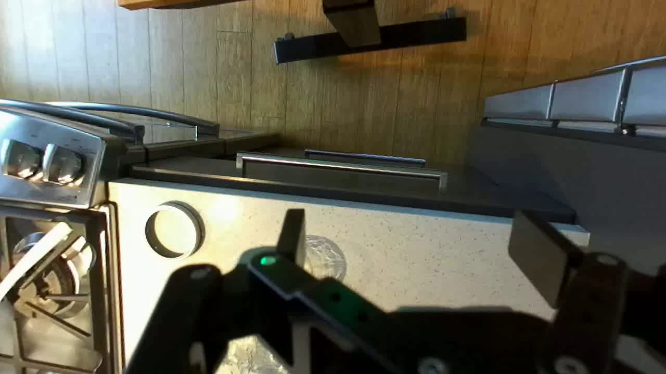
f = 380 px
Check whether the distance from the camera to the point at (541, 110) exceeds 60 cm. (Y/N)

Y

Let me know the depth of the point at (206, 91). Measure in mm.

1539 mm

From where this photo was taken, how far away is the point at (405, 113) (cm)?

139.8 cm

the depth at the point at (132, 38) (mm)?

1562 mm

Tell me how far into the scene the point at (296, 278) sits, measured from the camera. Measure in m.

0.108 m

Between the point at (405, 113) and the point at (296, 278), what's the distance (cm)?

135.2 cm

